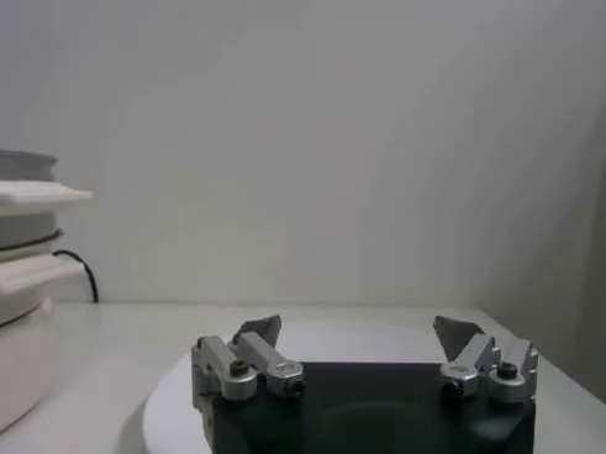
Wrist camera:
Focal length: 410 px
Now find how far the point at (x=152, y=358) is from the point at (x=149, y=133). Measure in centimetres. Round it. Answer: About 35 cm
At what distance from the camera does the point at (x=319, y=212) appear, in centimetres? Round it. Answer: About 67 cm
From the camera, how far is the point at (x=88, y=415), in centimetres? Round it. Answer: About 36 cm
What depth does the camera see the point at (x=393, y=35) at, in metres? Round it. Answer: About 0.62 m
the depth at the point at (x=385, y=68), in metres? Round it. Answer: About 0.63 m
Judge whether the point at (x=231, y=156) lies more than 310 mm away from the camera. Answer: Yes
